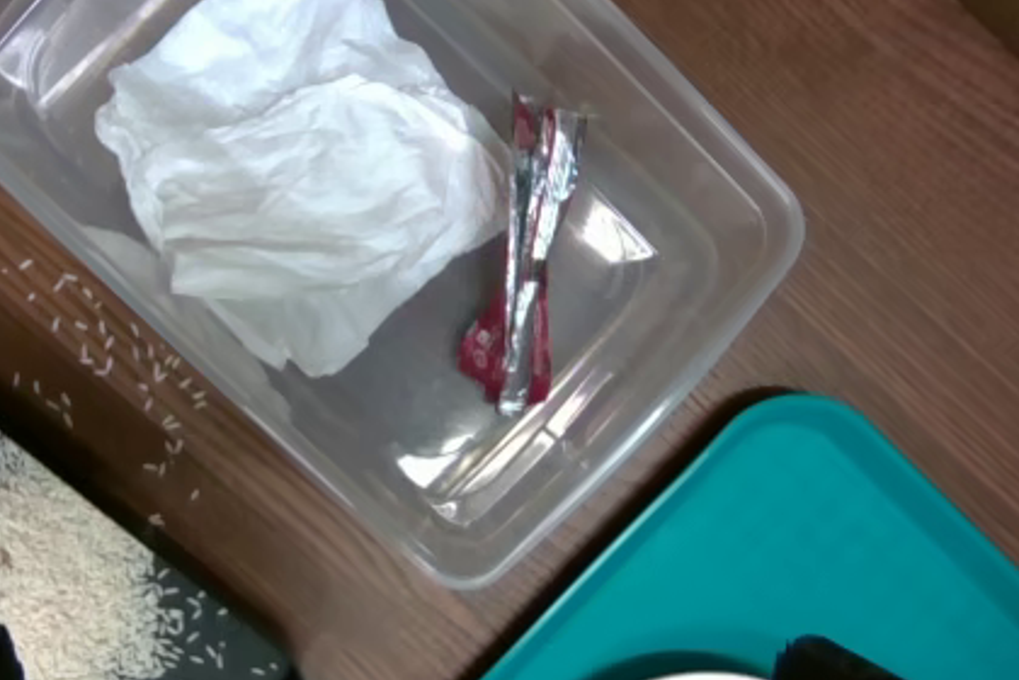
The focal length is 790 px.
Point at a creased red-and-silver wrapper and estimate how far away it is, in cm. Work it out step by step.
Pixel: (503, 358)
Endpoints: (497, 407), (556, 110)
Size in the image = √((556 − 497)² + (407 − 110)²) = 303 px
True size ≈ 12.6 cm
Distance from the camera = focal length × true size ÷ size in the image = 790 × 12.6 ÷ 303 = 32.9 cm
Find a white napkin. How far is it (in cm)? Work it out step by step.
Pixel: (314, 168)
Endpoints: (179, 22), (406, 300)
Size in the image = √((406 − 179)² + (300 − 22)²) = 359 px
True size ≈ 15.7 cm
Distance from the camera = focal length × true size ÷ size in the image = 790 × 15.7 ÷ 359 = 34.5 cm
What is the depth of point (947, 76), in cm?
38.2
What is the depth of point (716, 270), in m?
0.367
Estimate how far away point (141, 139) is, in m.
0.334
